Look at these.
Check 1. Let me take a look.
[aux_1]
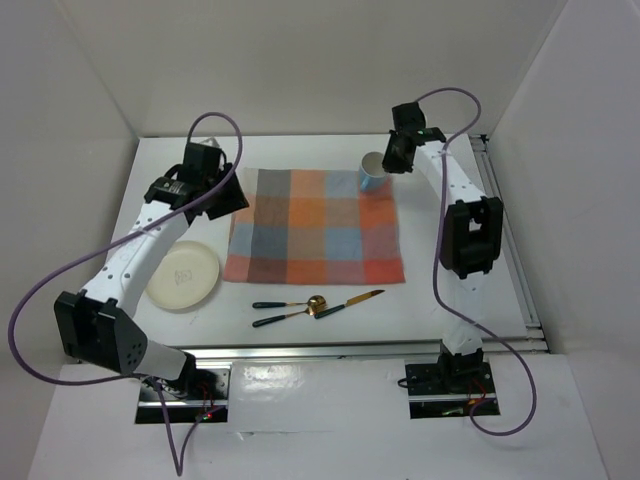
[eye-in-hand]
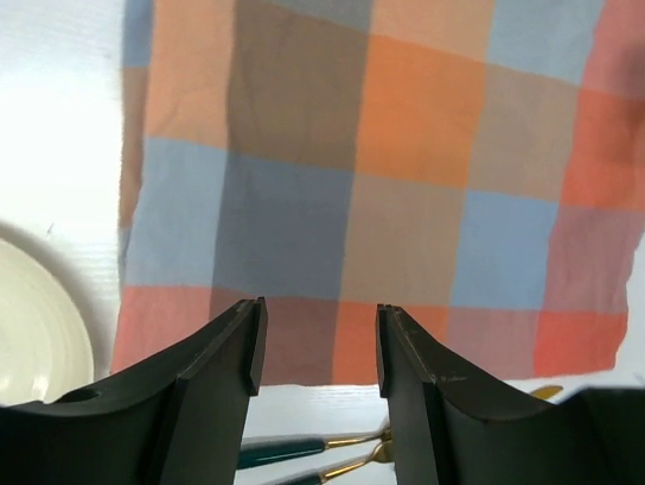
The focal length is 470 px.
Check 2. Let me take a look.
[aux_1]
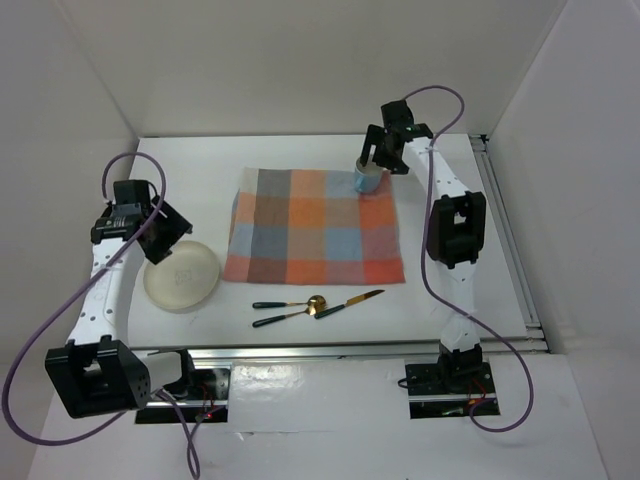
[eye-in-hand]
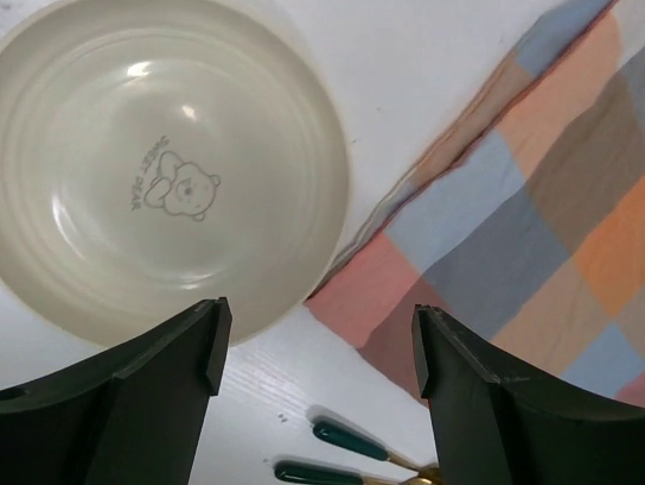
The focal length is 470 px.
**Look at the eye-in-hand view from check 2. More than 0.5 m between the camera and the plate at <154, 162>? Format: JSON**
{"result": false}

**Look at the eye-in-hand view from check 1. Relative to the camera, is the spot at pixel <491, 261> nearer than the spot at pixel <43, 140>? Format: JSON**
{"result": false}

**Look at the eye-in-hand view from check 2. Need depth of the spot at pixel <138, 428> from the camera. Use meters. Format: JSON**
{"result_m": 0.090}

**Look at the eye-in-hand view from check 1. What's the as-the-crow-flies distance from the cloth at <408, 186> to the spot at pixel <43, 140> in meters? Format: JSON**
{"result_m": 0.258}

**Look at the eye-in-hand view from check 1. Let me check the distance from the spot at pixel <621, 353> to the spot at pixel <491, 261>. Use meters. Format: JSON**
{"result_m": 0.211}

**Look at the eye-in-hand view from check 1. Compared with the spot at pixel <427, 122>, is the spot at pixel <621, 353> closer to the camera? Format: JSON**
{"result": false}

